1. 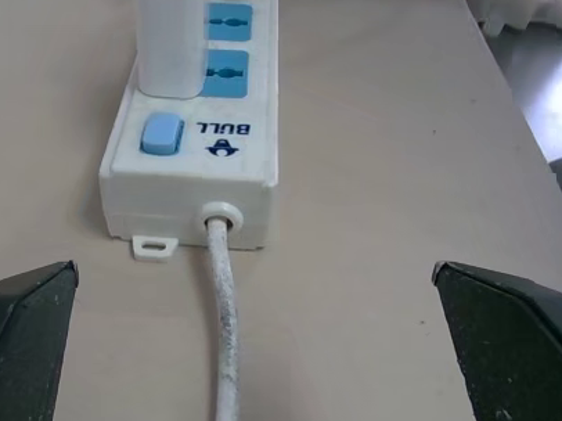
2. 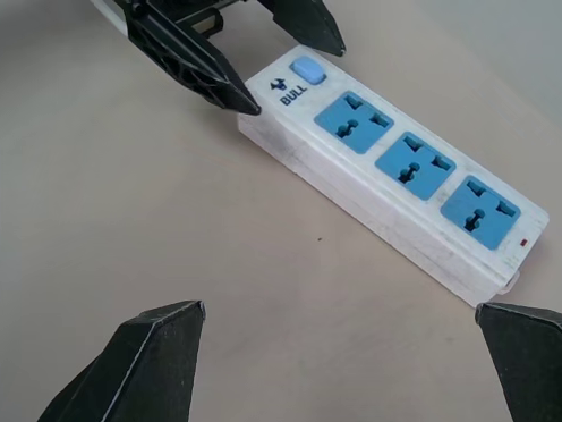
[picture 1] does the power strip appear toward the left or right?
left
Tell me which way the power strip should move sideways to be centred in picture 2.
left
